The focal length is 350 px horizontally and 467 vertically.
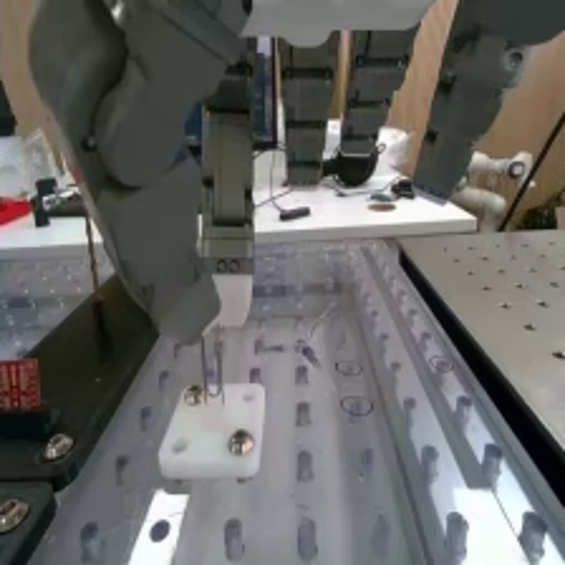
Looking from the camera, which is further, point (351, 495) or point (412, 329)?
point (412, 329)

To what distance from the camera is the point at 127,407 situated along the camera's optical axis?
167 millimetres

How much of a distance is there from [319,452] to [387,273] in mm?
166

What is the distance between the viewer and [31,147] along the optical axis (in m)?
1.004

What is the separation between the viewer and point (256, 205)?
2.570 ft

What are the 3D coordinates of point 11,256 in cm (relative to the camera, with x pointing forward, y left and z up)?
(64.5, 51.8, 3.6)

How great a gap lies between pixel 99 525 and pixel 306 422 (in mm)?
83

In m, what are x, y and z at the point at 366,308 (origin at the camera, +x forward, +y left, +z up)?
(0.235, -0.055, -0.014)

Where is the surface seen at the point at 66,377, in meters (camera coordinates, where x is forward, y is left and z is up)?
(0.179, 0.114, -0.038)

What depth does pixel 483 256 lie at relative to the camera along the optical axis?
304 mm

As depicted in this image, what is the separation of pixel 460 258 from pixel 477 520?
222 millimetres

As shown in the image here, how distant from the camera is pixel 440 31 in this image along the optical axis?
7.257 feet

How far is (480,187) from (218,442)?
2899mm

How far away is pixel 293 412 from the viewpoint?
0.523 ft

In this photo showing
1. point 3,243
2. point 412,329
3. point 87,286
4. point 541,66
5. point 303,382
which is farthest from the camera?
point 541,66

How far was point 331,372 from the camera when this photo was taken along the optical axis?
182 millimetres

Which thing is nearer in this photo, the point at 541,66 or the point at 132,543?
the point at 132,543

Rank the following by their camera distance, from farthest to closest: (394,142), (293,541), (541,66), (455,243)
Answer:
(541,66), (394,142), (455,243), (293,541)

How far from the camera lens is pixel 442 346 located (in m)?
0.193

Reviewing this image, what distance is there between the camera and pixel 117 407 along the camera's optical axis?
167 millimetres

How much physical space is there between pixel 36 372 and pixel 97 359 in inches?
1.63

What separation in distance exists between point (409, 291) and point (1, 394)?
23.9 cm

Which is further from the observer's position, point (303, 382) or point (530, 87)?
point (530, 87)
